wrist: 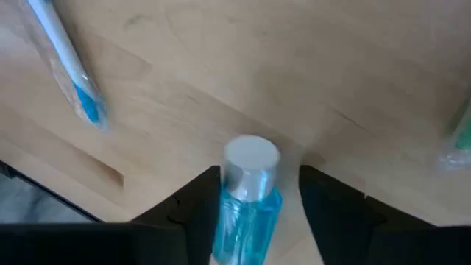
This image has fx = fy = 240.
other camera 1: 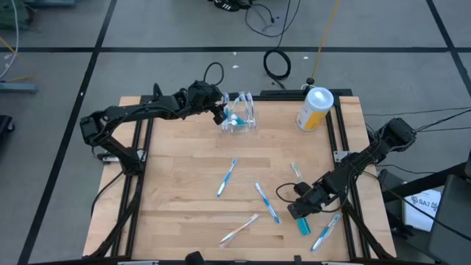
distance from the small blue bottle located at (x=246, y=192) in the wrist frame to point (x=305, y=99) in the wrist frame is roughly 46 mm
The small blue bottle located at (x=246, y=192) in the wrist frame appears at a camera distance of 101 mm.
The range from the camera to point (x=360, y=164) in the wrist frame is 103 mm.
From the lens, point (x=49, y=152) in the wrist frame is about 208 mm away.
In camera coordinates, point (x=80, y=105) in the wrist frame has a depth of 152 mm.
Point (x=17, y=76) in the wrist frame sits 161 mm from the camera.
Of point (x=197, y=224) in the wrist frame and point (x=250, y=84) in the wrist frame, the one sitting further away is point (x=250, y=84) in the wrist frame.
